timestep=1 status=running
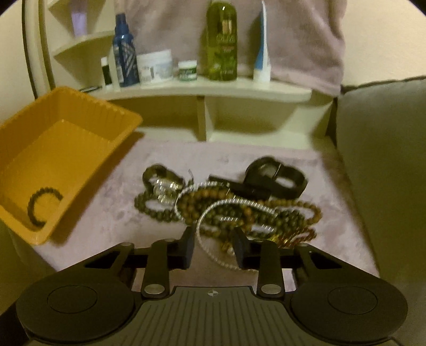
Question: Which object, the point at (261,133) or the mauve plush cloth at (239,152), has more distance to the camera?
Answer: point at (261,133)

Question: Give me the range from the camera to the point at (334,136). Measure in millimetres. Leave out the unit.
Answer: 338

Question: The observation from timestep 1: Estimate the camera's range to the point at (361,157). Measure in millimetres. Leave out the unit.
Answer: 204

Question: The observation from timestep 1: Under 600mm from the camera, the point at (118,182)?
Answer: yes

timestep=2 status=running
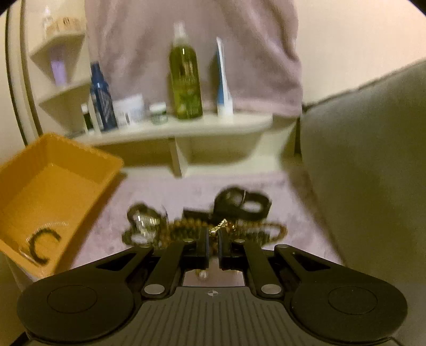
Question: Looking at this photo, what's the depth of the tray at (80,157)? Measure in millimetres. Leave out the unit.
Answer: 349

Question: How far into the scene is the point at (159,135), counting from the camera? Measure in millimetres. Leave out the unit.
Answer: 324

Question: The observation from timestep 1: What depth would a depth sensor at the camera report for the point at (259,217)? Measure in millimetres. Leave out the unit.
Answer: 193

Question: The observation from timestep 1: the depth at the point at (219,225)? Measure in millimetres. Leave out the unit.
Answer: 197

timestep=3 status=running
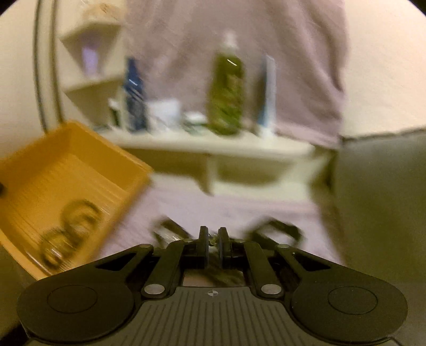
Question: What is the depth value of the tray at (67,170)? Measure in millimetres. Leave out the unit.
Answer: 318

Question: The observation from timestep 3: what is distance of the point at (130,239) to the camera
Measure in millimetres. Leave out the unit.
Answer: 264

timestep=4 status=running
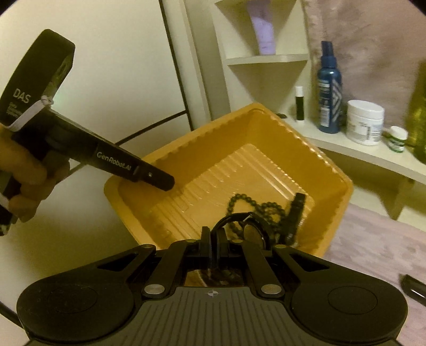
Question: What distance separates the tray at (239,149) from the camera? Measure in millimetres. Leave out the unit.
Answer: 334

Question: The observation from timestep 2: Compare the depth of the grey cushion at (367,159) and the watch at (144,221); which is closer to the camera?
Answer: grey cushion

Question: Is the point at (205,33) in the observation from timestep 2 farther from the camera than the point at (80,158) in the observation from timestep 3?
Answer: no

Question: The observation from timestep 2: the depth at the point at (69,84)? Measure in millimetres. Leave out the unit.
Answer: 298

